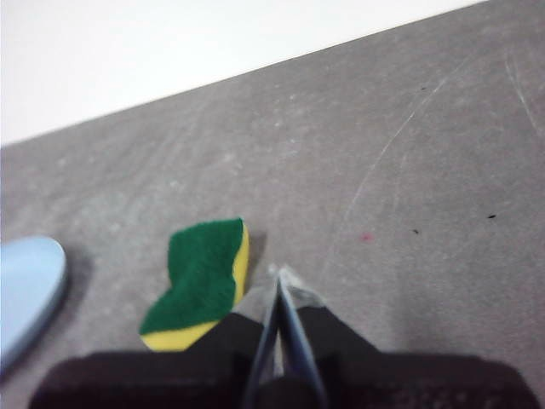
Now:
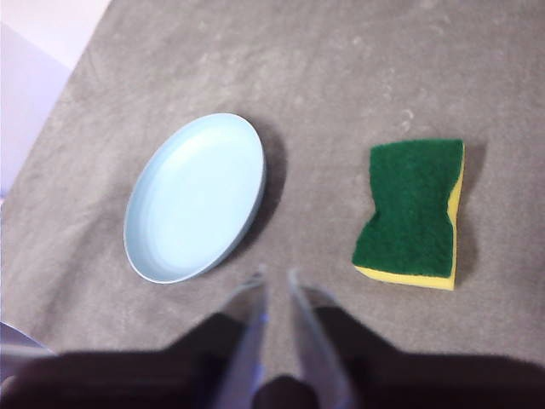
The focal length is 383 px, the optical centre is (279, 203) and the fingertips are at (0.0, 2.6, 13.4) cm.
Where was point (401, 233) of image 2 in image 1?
[188, 291]
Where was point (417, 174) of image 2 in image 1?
[206, 244]
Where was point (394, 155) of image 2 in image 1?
[188, 234]
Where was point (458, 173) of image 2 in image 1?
[240, 242]
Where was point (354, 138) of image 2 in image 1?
[161, 246]
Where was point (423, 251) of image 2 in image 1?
[207, 301]
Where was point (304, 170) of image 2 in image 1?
[109, 280]
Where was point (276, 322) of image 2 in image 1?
out of view
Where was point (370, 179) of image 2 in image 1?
[168, 264]
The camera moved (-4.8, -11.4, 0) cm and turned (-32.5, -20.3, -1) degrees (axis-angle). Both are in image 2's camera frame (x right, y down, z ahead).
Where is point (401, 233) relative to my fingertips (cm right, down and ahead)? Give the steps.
Match in image 1: (188, 291)
Lens distortion: small
With the camera's turn undone = (188, 291) rotated by (32.5, 20.3, 1) degrees = (329, 64)
Parallax in y = 64 - 233 = -169 px
Pixels from centre = 64 - 203 = -139 px
Depth = (focal length × move down - pixels from centre × move ahead) / parallax = (383 × (-11.4) - (-139) × 0) / (-169) = (-4366.2 - 0) / (-169) = -4366.2 / (-169) = 25.8 cm
Right of the camera = (x - centre x) × depth / focal length = (401 - 279) × 25.8 / 383 = 8.2 cm
Down from the camera = (y - centre y) × depth / focal length = (233 - 203) × 25.8 / 383 = 2.0 cm
Offset = (right, down, depth) - fingertips = (8.2, 2.0, 25.8) - (0.0, 2.6, 13.4) = (8.2, -0.6, 12.4) cm
Would the fingertips close on that exact spot? no
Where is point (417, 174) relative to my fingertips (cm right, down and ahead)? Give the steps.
Match in image 1: (206, 244)
Lens distortion: small
With the camera's turn undone = (206, 244) rotated by (32.5, 20.3, 1) degrees = (348, 10)
Parallax in y = 10 - 174 = -164 px
Pixels from centre = 10 - 203 = -193 px
Depth = (focal length × move down - pixels from centre × move ahead) / parallax = (383 × (-11.4) - (-193) × 0) / (-164) = (-4366.2 - 0) / (-164) = -4366.2 / (-164) = 26.6 cm
Right of the camera = (x - centre x) × depth / focal length = (417 - 279) × 26.6 / 383 = 9.6 cm
Down from the camera = (y - centre y) × depth / focal length = (174 - 203) × 26.6 / 383 = -2.0 cm
Offset = (right, down, depth) - fingertips = (9.6, -2.0, 26.6) - (0.0, 2.6, 13.4) = (9.6, -4.6, 13.2) cm
Would the fingertips close on that exact spot? no
